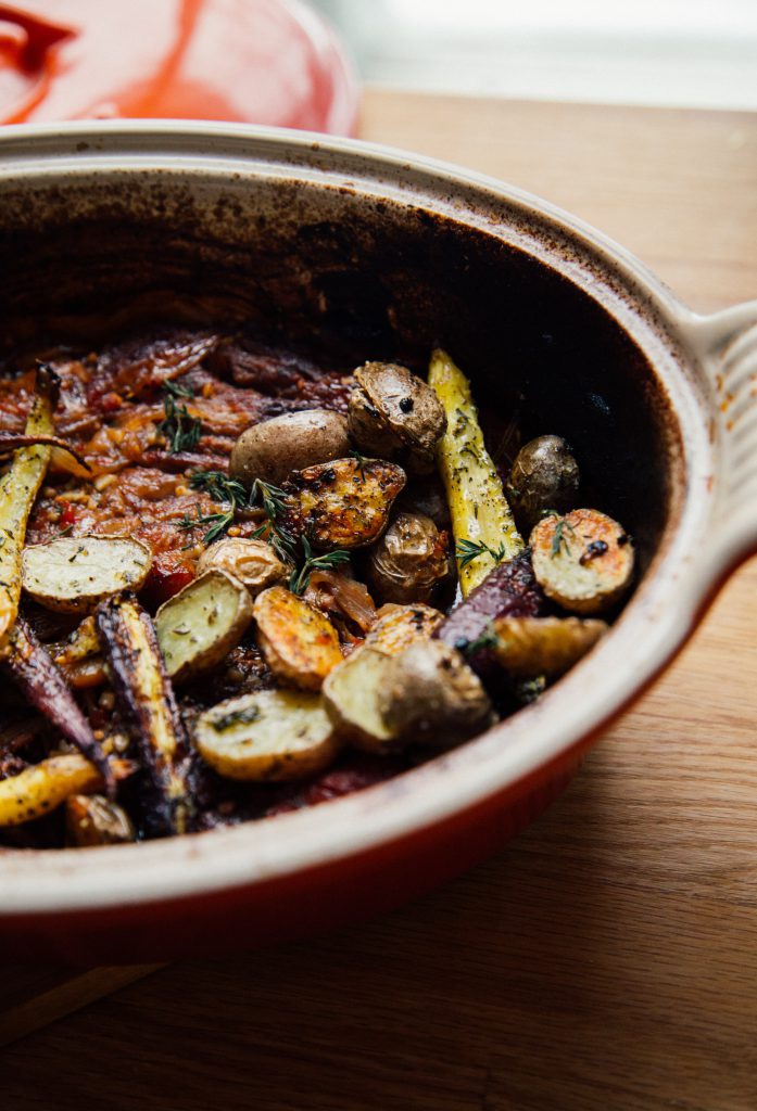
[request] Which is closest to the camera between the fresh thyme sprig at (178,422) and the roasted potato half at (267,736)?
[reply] the roasted potato half
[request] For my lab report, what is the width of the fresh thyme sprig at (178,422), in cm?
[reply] 1.6cm
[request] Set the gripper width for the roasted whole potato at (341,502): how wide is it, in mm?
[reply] 29mm
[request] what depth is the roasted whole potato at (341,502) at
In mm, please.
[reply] 442mm
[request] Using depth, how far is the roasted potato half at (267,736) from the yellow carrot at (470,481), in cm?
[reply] 12.6cm
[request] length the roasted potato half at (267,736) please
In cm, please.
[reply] 4.0cm
